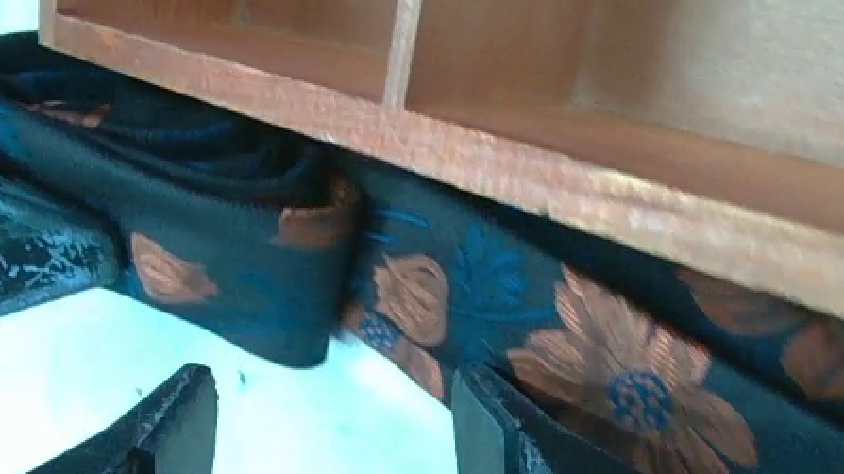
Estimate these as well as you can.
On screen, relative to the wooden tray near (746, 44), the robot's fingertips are lower.
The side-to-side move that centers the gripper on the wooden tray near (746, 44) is 0.058 m right.
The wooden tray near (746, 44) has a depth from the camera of 0.114 m.
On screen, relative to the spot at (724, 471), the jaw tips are higher.
